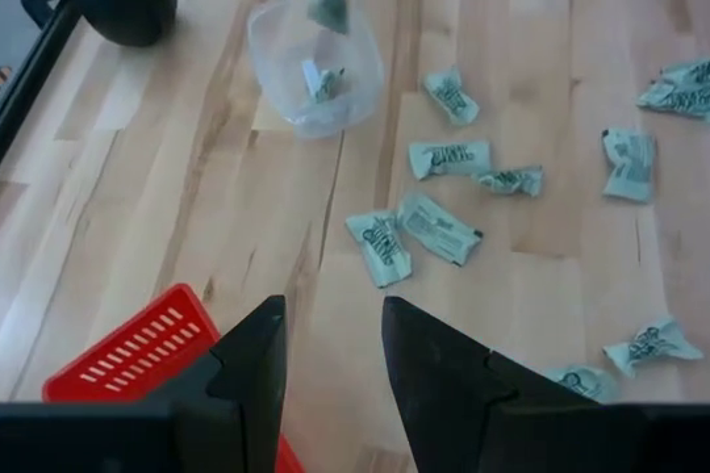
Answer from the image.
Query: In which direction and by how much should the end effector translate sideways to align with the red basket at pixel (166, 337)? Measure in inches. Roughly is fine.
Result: 4 inches to the left
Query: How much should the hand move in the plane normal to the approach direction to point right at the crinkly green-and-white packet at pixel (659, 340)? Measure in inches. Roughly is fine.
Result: 8 inches to the right; 3 inches down
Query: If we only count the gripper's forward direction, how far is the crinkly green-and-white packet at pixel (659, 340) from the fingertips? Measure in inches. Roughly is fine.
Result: 5 inches
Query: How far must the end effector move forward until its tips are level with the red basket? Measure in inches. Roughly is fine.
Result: 6 inches
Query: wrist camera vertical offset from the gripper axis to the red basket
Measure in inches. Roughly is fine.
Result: 4 inches down
